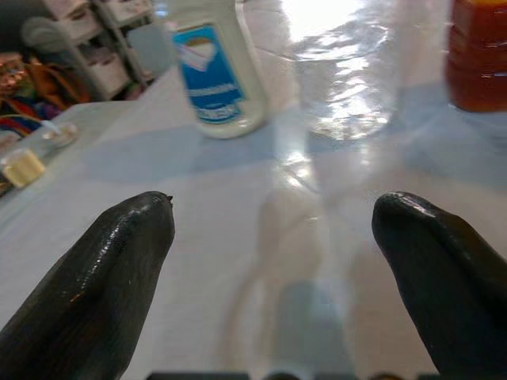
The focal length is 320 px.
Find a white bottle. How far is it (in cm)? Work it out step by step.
Position in the image: (218, 71)
Edges: (181, 75), (251, 53)
Apparent size = √((251 − 181)² + (75 − 53)²) = 73 px
Real size ≈ 4.9 cm
Distance from the camera = focal length × real size / apparent size = 320 × 4.9 / 73 = 21.5 cm
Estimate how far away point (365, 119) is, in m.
0.202
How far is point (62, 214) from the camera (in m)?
0.246
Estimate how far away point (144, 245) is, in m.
0.080
